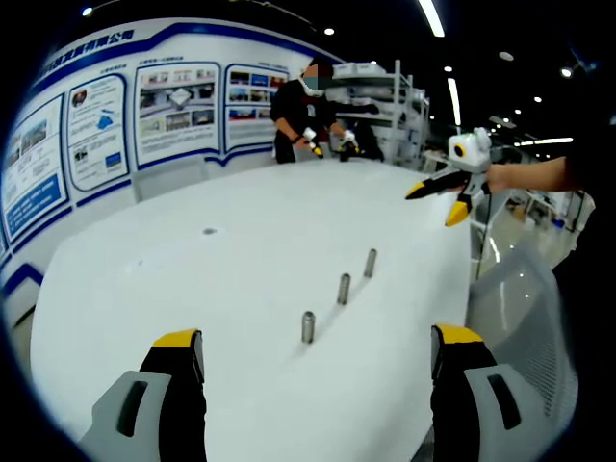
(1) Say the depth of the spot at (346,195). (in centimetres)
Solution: 78.6 centimetres
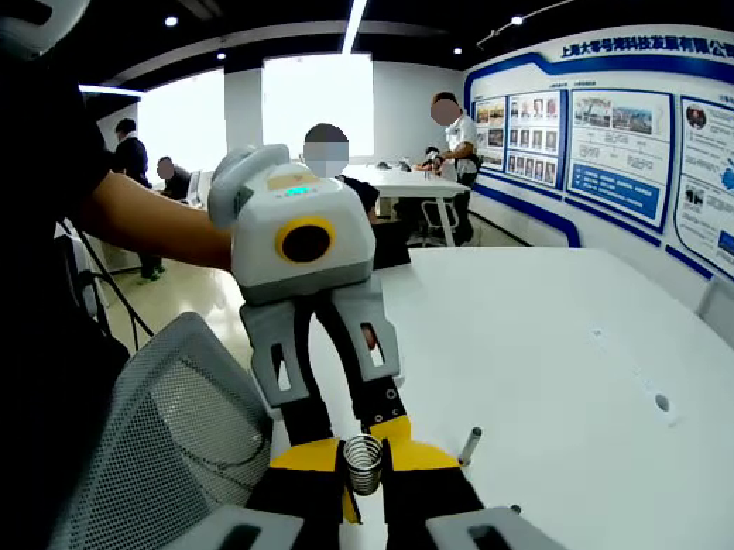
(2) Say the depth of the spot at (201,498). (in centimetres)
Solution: 19.6 centimetres
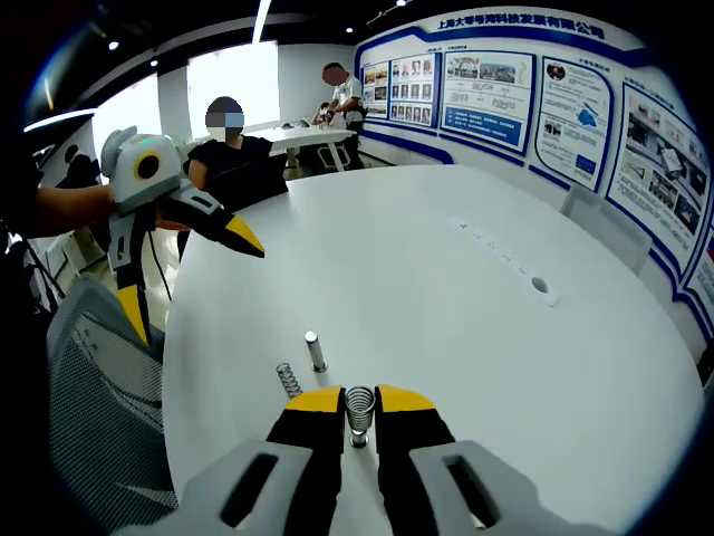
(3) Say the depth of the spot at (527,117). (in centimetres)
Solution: 132.1 centimetres
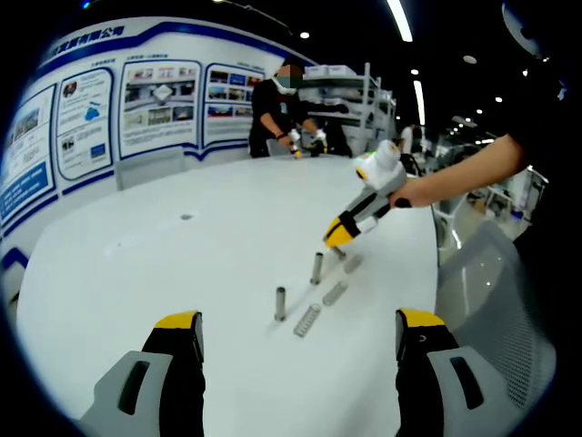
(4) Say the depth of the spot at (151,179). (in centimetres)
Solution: 80.0 centimetres
